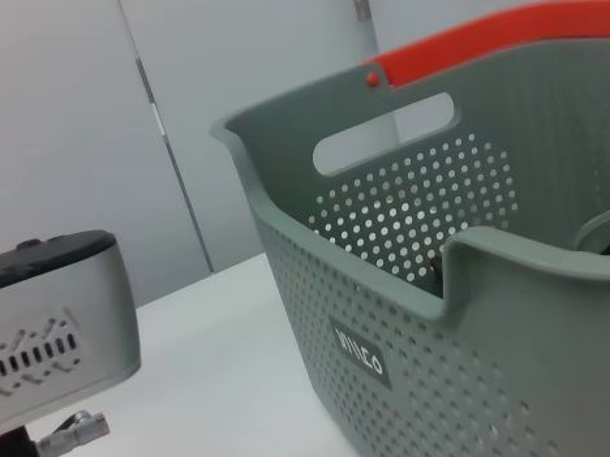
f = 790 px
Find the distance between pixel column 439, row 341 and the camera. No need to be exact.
0.28 m

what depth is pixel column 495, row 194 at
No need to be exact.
0.57 m

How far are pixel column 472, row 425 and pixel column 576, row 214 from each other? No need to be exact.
0.33 m

